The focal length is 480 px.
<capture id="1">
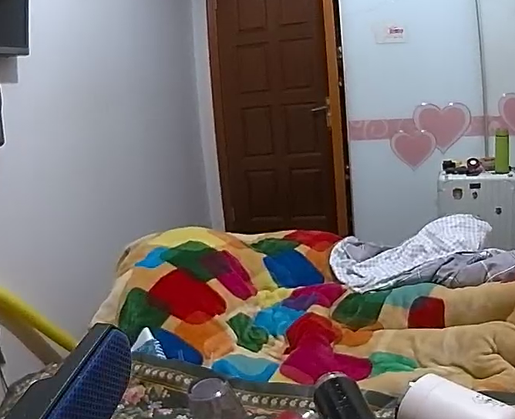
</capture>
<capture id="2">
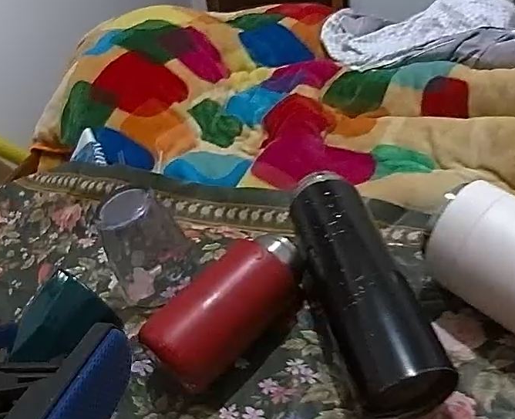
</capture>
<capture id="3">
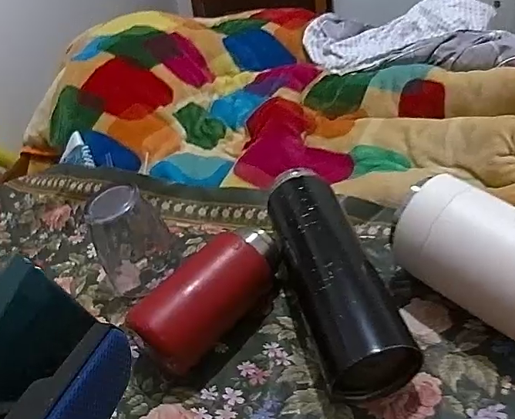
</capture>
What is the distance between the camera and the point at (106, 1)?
~2.09 meters

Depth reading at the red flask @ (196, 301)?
~0.33 meters

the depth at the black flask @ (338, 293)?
~0.30 meters

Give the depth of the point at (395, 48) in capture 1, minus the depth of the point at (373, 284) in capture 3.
1.87 meters

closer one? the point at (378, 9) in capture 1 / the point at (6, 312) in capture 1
the point at (6, 312) in capture 1

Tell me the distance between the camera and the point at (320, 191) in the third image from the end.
~3.04 meters

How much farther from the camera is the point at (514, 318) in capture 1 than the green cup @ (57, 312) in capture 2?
0.48 meters

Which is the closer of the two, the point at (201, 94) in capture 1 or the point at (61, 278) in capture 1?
the point at (61, 278) in capture 1

